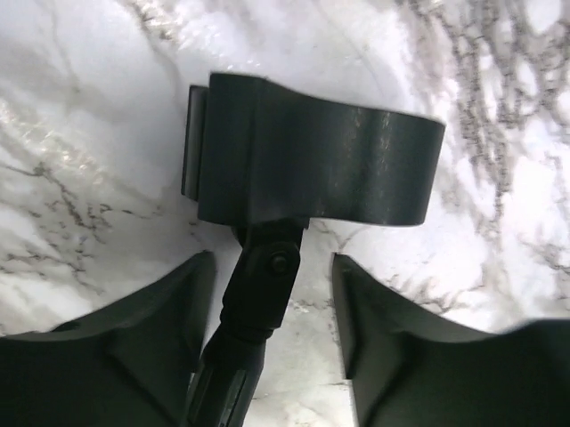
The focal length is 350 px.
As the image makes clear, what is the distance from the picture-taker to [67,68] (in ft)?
0.386

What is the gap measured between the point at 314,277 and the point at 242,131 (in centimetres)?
10.2

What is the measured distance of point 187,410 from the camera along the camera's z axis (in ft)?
0.365

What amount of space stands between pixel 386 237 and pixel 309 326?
64 mm

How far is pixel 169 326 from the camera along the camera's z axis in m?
0.093

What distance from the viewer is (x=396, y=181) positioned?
0.118m

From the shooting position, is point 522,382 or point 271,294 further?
point 271,294

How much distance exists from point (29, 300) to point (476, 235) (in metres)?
0.226

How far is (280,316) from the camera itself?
0.127 m

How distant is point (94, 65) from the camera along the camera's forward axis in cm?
12.0

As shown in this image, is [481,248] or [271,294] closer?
[271,294]

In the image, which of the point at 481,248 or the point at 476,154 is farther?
the point at 481,248

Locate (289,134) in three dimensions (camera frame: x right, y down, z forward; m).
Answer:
(0.001, -0.025, 0.105)

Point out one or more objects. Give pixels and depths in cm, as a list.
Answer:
- mic stand (254, 303): 12.3 cm

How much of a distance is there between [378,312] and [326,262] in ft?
0.310

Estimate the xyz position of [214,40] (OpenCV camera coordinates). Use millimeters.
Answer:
(-27, -66, 128)

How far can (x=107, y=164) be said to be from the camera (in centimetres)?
13.2

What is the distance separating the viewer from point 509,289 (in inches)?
9.10
